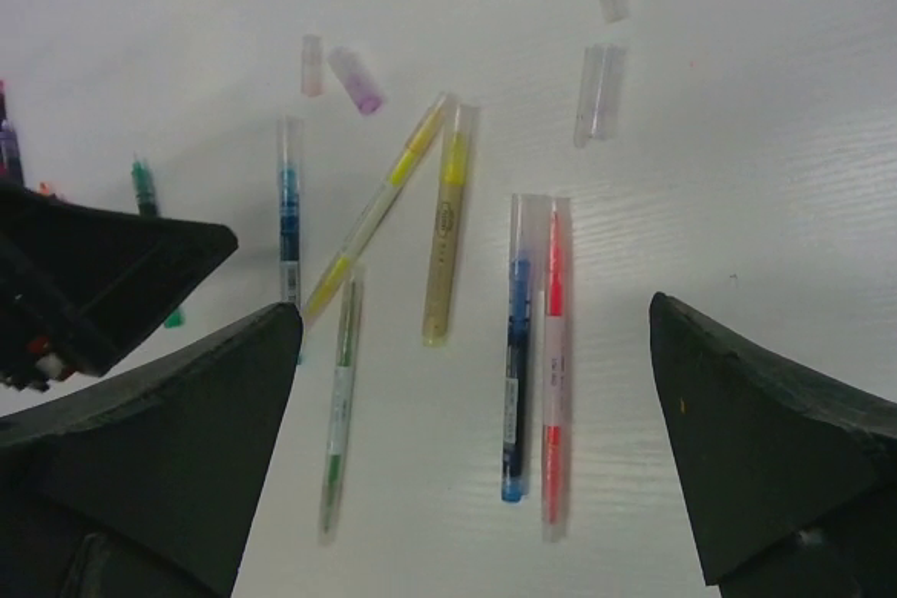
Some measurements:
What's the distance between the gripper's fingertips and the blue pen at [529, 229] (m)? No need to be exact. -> The gap is 0.13 m.
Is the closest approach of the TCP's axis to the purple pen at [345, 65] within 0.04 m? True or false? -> false
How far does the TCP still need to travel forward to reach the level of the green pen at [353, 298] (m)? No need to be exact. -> Something like 0.10 m.
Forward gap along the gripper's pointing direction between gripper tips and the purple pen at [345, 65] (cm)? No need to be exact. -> It's 20 cm.
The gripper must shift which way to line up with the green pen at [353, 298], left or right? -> Left for the green pen at [353, 298].
